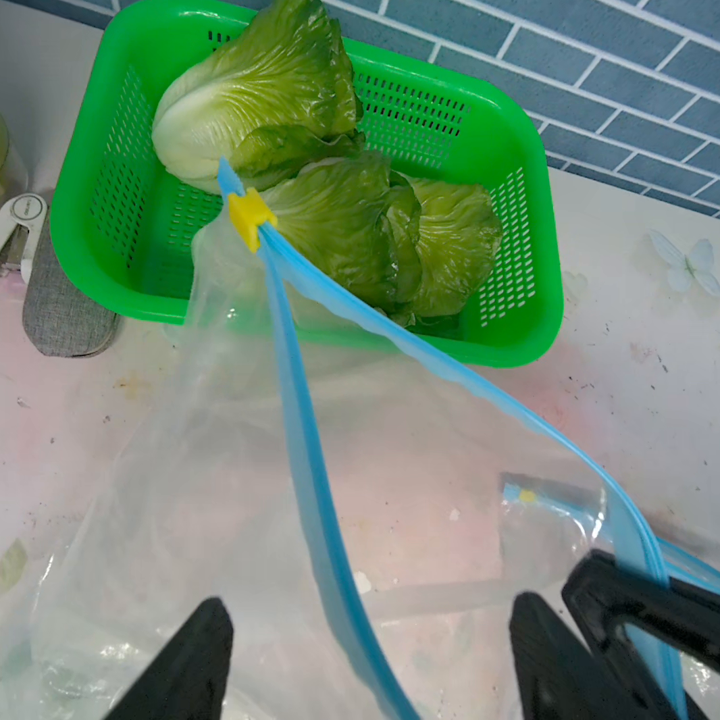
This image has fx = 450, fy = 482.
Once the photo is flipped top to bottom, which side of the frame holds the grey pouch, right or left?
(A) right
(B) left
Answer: B
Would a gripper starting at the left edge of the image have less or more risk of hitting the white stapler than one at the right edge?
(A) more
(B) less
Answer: A
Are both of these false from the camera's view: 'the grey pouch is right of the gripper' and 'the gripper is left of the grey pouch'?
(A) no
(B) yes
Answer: B
